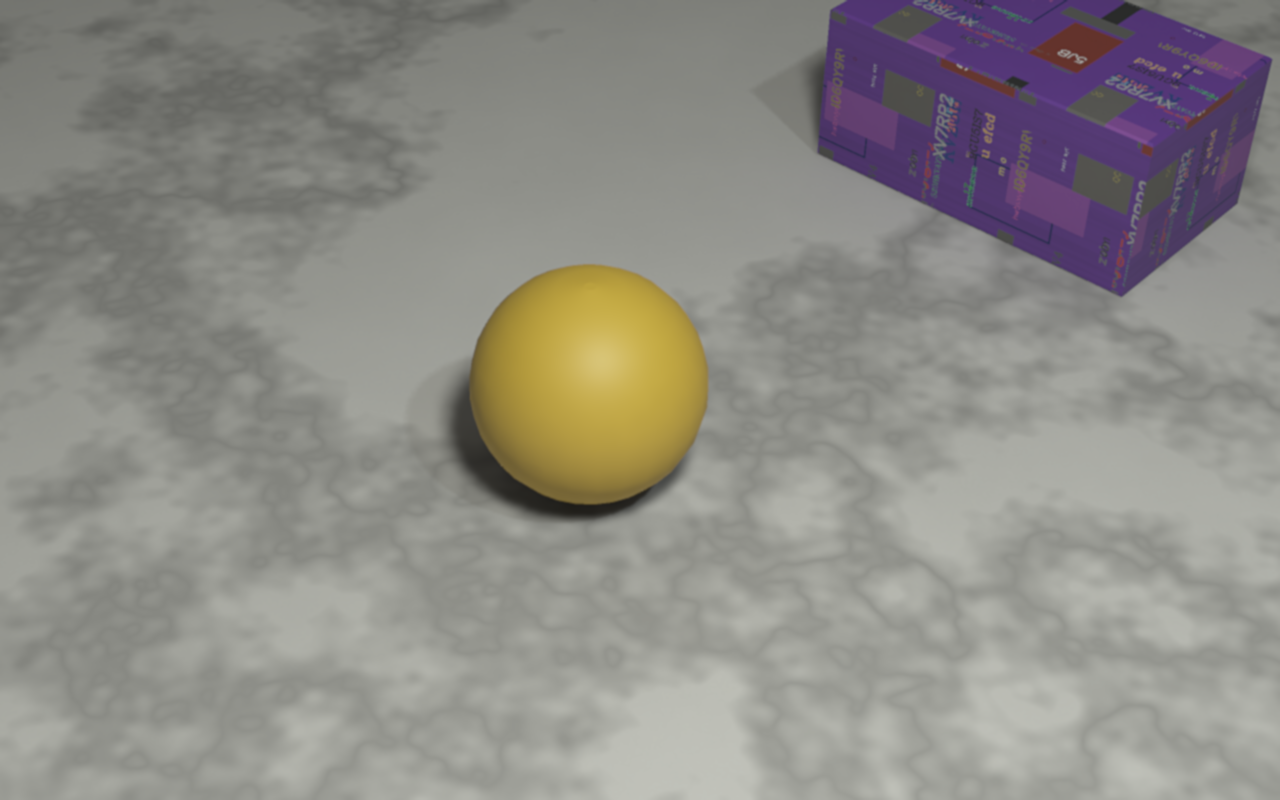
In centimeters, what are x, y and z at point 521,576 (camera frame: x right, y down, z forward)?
(-3.2, 4.8, 56.7)

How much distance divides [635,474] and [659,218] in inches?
6.46

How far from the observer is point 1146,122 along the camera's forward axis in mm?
647

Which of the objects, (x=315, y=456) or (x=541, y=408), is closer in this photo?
(x=541, y=408)

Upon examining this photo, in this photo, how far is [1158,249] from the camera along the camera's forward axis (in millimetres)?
679

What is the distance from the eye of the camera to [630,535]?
1.906ft

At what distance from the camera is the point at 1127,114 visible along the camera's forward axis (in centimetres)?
65.1

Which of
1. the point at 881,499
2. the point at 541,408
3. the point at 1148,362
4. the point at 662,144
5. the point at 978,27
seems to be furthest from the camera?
the point at 662,144

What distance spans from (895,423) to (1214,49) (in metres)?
0.177

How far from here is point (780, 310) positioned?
0.665 metres

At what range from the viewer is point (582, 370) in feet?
1.793

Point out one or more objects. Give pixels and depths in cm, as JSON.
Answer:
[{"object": "box", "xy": [1046, 122], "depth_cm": 66.1}]

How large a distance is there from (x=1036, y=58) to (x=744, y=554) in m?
0.209

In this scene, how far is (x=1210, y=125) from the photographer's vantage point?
665 mm

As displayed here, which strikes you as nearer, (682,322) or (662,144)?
(682,322)

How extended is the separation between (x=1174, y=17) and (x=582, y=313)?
1.230ft

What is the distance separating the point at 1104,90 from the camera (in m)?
0.662

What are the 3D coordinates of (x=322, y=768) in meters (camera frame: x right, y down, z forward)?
(-0.078, 0.091, 0.513)
